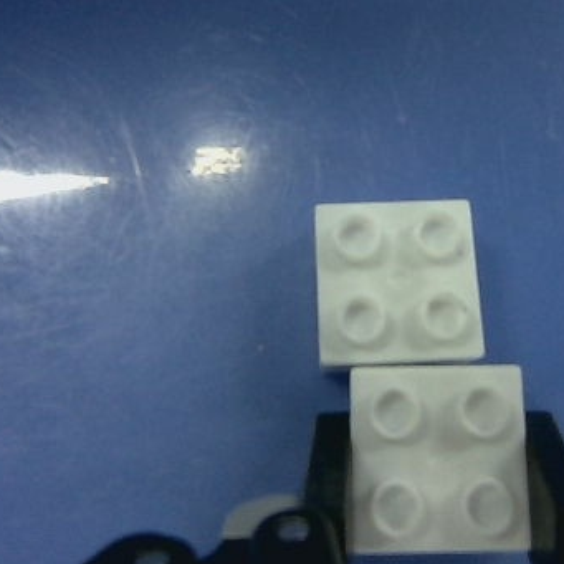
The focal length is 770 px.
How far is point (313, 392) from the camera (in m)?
0.164
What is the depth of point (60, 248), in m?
0.170
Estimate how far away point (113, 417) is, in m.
0.160
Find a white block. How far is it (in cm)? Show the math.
Location: (437, 485)
Endpoints: (352, 461), (524, 457)
Size in the image = √((524 - 352)² + (461 - 457)²) = 172 px
Physical size ≈ 3.2 cm
Distance from the camera = focal length · physical size / size in the image = 770 · 3.2 / 172 = 14.3 cm
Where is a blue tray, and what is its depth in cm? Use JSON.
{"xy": [181, 19], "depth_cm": 18.9}
